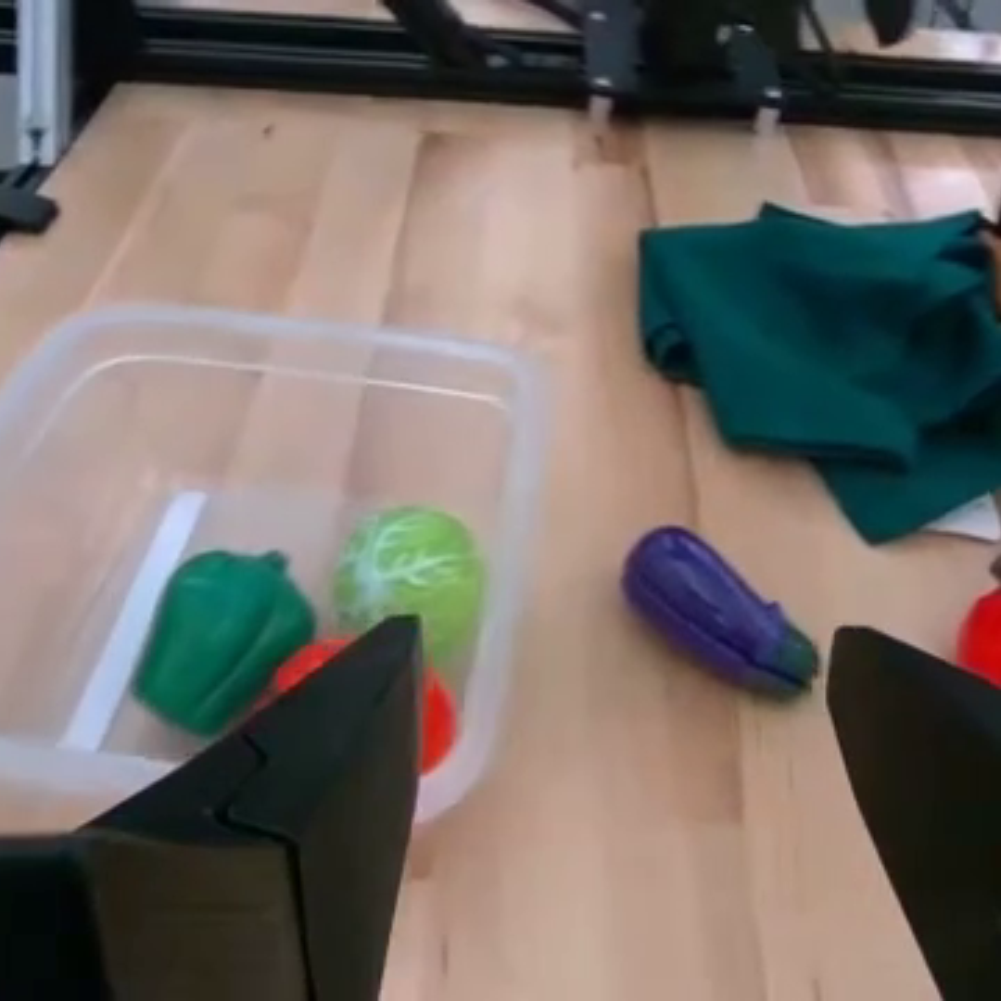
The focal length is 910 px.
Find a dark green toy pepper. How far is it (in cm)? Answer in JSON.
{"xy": [226, 638], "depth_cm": 26.0}
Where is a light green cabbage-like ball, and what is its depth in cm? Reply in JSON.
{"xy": [407, 579], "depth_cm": 26.9}
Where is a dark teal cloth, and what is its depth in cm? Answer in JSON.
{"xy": [852, 351], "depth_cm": 40.4}
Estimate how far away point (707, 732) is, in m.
0.29
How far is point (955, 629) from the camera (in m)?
0.33
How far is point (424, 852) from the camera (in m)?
0.26
